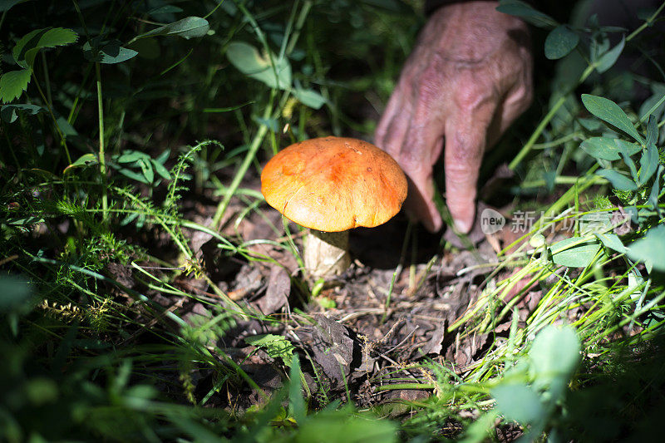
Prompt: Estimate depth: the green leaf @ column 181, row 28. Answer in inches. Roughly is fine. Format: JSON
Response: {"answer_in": 11}

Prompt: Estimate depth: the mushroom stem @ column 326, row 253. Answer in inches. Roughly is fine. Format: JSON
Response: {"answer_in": 13}

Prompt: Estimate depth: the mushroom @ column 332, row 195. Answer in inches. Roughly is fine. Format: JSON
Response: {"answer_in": 10}

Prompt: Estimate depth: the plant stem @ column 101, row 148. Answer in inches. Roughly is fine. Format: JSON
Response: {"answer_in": 12}

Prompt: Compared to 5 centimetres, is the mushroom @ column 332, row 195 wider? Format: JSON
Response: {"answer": true}

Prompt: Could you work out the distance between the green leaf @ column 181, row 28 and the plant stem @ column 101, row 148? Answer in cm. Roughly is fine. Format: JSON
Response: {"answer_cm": 9}

